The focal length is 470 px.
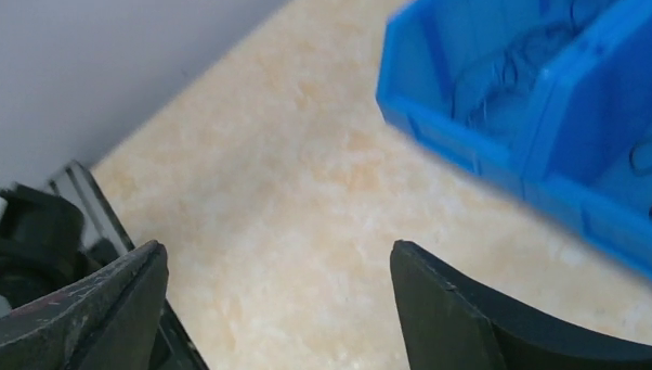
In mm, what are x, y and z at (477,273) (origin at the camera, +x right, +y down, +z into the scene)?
(108, 64, 346)

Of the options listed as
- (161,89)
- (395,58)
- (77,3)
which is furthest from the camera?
(161,89)

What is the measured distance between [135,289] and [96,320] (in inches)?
0.92

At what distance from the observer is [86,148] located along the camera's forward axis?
2.219 feet

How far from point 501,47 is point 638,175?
18.2 centimetres

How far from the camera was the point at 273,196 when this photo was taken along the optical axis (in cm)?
47.2

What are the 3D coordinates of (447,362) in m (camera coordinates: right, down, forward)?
(0.026, 0.038, 0.102)

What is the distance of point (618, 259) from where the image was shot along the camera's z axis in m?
0.297

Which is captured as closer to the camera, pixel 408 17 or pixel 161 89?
pixel 408 17

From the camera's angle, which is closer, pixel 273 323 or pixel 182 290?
pixel 273 323

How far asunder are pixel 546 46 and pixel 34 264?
483 mm

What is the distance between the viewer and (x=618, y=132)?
1.101ft

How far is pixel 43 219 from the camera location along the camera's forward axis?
1.200 ft

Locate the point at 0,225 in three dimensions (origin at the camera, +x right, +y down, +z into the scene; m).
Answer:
(-0.255, 0.031, 0.347)

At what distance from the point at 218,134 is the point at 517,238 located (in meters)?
0.370

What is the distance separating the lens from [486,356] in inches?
3.24

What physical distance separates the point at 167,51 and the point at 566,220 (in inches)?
23.21

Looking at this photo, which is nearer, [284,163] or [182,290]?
[182,290]

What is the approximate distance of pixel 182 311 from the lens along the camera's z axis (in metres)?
0.424

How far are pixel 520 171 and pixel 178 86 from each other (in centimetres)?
56.2

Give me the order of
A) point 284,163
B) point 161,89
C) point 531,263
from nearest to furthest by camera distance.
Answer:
point 531,263 < point 284,163 < point 161,89

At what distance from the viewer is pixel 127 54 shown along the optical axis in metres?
0.656

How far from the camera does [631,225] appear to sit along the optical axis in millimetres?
270
